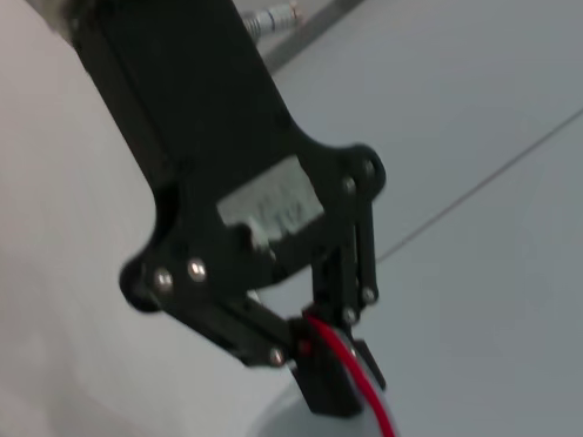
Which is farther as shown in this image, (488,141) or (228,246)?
(488,141)

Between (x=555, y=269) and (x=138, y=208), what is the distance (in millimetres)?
340

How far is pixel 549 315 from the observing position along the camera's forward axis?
56.0 cm

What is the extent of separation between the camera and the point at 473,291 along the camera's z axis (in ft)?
1.982

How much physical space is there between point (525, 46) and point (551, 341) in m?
0.336

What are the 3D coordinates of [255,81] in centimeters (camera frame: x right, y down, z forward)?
(-1.1, -4.1, 21.3)

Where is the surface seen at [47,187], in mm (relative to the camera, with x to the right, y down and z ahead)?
(-137, -17, 403)

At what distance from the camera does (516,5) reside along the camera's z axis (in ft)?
2.565

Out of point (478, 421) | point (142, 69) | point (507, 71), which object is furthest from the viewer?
point (507, 71)

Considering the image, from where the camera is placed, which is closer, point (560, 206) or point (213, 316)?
point (213, 316)

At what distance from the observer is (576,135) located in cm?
64.5

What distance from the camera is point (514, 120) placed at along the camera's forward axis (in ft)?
2.263

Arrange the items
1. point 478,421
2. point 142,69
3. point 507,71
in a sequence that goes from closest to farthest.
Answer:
point 142,69
point 478,421
point 507,71

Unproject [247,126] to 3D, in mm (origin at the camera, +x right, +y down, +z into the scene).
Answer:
(-13, -27, 212)

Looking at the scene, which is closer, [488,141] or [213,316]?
[213,316]

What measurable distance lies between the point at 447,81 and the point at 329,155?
1.895 feet

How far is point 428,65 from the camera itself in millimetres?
796

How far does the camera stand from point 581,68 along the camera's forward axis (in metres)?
0.688

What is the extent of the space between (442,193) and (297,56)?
1.108 ft

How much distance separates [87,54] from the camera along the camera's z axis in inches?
8.14

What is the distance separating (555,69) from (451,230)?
0.199 metres

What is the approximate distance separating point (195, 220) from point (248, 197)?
0.018 metres

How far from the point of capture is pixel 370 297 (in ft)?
0.772
